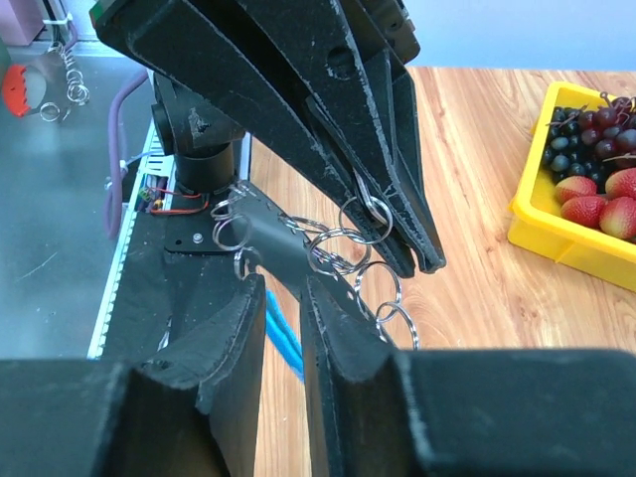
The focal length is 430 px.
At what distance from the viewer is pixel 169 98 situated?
34.7 cm

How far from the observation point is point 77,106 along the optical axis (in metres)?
0.54

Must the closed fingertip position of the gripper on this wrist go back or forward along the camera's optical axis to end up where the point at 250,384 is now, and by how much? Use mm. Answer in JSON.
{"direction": "back", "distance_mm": 44}

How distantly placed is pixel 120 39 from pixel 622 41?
0.83 meters

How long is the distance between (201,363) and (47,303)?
0.38 metres

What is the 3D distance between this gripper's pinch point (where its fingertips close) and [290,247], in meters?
0.03

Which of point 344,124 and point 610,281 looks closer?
point 344,124

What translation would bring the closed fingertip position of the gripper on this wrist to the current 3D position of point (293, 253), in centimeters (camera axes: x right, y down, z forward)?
(0.7, -1.1, 2.5)

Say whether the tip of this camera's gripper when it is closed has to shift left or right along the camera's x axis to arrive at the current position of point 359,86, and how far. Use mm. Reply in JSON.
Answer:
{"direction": "right", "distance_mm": 29}

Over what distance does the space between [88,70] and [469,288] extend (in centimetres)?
58.2

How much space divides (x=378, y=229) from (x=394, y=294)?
0.29 m

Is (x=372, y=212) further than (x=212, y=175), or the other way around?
(x=212, y=175)

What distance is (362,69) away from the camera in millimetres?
119

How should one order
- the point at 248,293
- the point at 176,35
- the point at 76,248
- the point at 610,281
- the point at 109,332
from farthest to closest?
the point at 610,281, the point at 76,248, the point at 109,332, the point at 248,293, the point at 176,35

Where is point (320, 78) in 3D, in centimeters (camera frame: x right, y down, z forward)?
(0.1, -4.4, 11.8)

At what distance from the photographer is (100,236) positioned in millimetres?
427

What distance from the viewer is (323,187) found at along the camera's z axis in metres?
0.14

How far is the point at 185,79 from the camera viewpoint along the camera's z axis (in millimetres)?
115

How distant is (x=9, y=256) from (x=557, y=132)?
0.62 metres

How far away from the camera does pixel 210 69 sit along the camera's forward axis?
0.372 feet

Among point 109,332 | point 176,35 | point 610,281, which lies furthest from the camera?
point 610,281

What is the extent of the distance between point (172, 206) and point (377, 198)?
0.36 m

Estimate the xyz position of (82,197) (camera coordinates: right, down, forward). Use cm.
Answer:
(-26.1, -4.6, 45.3)

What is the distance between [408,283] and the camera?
0.43 m

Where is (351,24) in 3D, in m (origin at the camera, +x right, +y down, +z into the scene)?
(0.010, -0.069, 0.137)

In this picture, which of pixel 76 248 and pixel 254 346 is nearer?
pixel 254 346

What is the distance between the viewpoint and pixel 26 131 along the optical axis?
0.50 m
